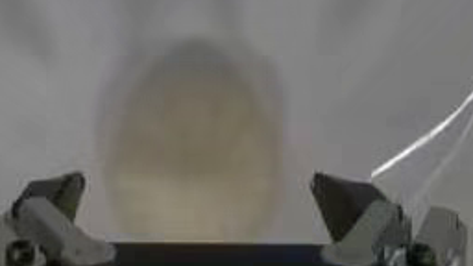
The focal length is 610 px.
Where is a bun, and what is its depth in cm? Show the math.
Location: (189, 135)
Opposite edges: (111, 139), (280, 159)
Span in the image = sqrt((280 - 111)^2 + (159 - 139)^2) = 170 px
True span: about 8.6 cm
Distance = focal length * true span / span in the image = 610 * 8.6 / 170 = 30.9 cm
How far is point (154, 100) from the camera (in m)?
0.300
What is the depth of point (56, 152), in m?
0.294
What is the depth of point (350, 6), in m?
0.310
